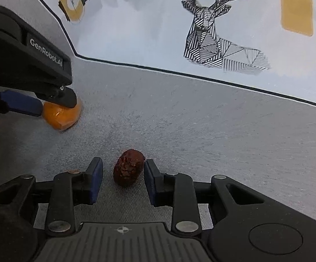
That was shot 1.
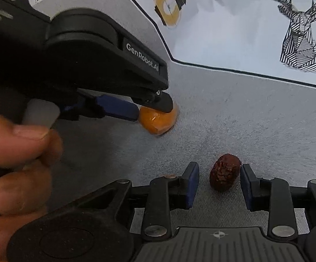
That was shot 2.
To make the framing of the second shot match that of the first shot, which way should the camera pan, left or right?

Right

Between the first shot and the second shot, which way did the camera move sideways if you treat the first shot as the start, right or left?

Left

